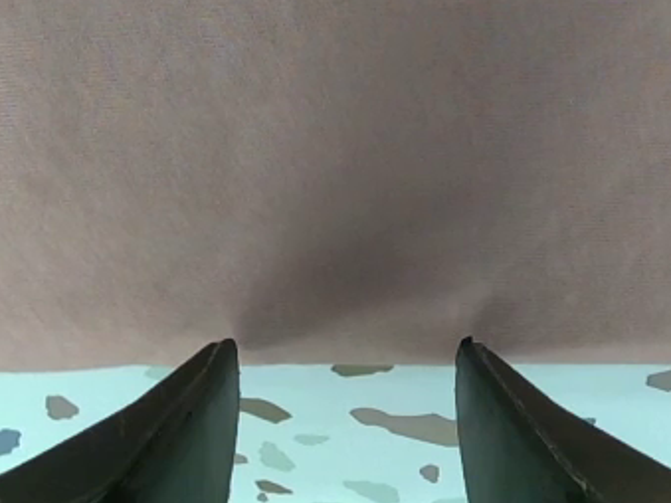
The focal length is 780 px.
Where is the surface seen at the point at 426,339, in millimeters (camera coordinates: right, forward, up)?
(19, 163, -19)

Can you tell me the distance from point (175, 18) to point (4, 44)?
0.029m

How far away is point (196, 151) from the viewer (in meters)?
0.135

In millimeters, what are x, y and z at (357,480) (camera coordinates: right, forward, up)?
(6, 207, -61)

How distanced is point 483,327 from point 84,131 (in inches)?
3.37

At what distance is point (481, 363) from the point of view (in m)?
0.127

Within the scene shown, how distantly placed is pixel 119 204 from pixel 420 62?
0.063 metres

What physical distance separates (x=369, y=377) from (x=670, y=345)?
0.211 feet

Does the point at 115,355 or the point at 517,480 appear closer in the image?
the point at 517,480

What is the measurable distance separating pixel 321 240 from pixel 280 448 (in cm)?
7.5

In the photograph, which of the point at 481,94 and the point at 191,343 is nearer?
the point at 481,94

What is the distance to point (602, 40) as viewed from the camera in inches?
4.46

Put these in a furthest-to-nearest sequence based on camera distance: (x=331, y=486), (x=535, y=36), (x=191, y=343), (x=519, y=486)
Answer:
1. (x=331, y=486)
2. (x=191, y=343)
3. (x=535, y=36)
4. (x=519, y=486)

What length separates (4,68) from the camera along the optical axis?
0.127 meters

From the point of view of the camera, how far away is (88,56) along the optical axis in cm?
12.4

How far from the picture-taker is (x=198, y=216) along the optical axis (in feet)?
0.478

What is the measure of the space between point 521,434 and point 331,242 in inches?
2.42

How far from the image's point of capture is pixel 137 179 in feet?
0.462

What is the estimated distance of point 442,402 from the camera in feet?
0.588

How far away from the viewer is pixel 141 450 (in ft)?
0.299

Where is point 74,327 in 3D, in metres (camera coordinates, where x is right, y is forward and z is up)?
(-0.057, 0.172, -0.017)

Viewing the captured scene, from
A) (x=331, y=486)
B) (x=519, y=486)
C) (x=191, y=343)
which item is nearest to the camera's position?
(x=519, y=486)

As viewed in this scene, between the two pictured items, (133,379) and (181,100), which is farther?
(133,379)
